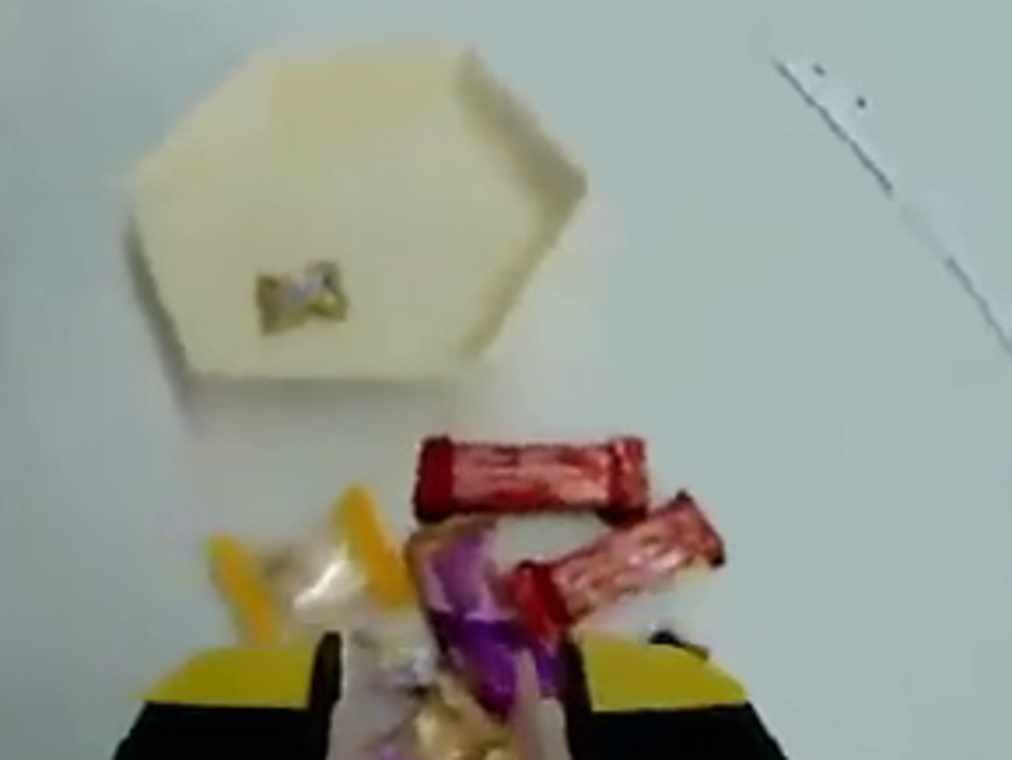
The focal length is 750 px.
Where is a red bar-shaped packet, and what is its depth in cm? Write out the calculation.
Pixel: (600, 481)
Endpoints: (418, 481), (649, 481)
Size in the image = 649 - 418 = 231 px
Actual size ≈ 9.7 cm
Depth = focal length · actual size / size in the image = 750 · 9.7 / 231 = 31.5 cm
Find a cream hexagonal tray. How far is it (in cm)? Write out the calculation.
Pixel: (390, 166)
Endpoints: (134, 213), (572, 213)
Size in the image = 572 - 134 = 438 px
Actual size ≈ 21.4 cm
Depth = focal length · actual size / size in the image = 750 · 21.4 / 438 = 36.6 cm
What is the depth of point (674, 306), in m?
0.354
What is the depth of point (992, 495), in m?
0.303
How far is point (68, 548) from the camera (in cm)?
28.2
